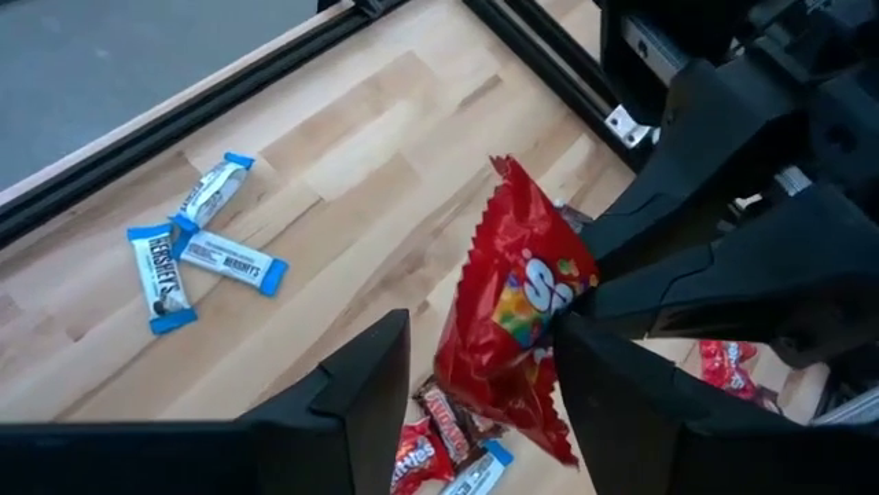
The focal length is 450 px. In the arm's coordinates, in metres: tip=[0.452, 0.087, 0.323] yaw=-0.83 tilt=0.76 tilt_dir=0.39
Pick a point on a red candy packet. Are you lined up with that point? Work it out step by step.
Red candy packet: pixel (511, 323)
Spot straight below the gripper: (484, 329)
Offset right in the picture ≈ -0.002 m
Offset up in the picture ≈ -0.002 m
Picture right, in the arm's axes = (cos(yaw), sin(yaw)) = (cos(-0.83), sin(-0.83)) = (0.675, -0.738)
Picture up, in the arm's axes = (-sin(yaw), cos(yaw)) = (0.738, 0.675)
Move = offset right * picture right + offset up * picture up = -0.002 * (0.675, -0.738) + (-0.002) * (0.738, 0.675) = (-0.003, 0.000) m
New position = tip + move = (0.452, 0.087) + (-0.003, 0.000) = (0.449, 0.087) m
Distance to move = sqrt((-0.003)^2 + 0.000^2) = 0.003 m
Lined up (within 0.02 m)? 0.003 < 0.02, so yes
